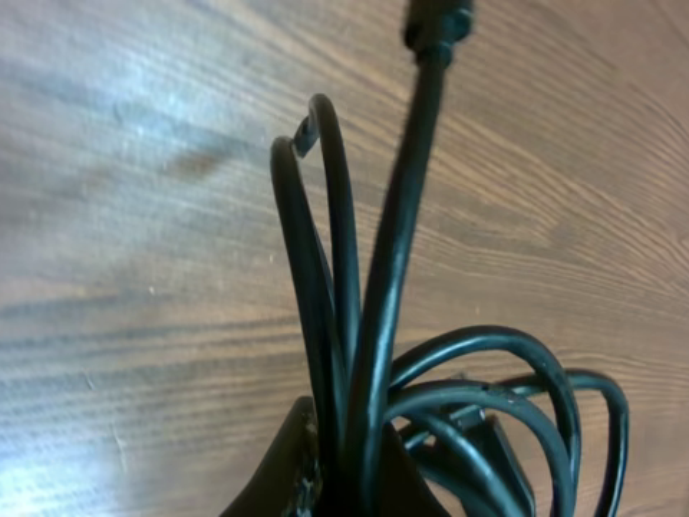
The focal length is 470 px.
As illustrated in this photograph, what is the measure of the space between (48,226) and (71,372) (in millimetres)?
72

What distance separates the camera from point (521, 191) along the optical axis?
397mm

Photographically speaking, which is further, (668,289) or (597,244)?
(668,289)

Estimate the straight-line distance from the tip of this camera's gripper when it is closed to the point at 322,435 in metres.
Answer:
0.02

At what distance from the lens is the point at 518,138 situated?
385mm

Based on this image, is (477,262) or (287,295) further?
(477,262)

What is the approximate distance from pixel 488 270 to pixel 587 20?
0.25 m

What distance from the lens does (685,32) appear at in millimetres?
517

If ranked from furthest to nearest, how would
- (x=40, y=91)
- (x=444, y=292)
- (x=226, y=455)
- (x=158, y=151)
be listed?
(x=444, y=292)
(x=226, y=455)
(x=158, y=151)
(x=40, y=91)

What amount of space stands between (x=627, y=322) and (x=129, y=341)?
0.54m

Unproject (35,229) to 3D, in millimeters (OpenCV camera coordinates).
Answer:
(-140, -13, 211)

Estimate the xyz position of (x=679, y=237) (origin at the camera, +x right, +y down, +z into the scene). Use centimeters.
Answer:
(42.8, -2.7, 58.7)

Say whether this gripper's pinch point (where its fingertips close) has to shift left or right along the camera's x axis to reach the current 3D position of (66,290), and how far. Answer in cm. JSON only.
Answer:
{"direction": "left", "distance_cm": 13.2}

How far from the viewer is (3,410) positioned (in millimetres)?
215

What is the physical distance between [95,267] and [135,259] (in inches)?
0.73

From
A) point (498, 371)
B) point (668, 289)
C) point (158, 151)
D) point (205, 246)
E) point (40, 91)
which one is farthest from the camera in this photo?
point (668, 289)

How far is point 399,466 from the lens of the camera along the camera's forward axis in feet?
0.22

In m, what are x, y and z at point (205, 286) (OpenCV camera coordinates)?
(-0.077, 0.015, 0.259)

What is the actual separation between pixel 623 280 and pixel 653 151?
0.487 feet

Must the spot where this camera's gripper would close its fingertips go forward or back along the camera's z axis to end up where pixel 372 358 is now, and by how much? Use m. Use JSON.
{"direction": "back", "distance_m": 0.022}

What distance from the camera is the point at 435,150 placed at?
337 millimetres

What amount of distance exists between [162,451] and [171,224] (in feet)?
0.41

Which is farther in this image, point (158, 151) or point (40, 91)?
point (158, 151)

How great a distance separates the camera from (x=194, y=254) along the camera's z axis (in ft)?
0.83

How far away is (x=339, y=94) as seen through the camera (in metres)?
0.29

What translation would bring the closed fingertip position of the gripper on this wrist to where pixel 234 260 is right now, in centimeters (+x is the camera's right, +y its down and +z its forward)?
(-6.2, -3.3, 17.0)

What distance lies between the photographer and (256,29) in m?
0.25
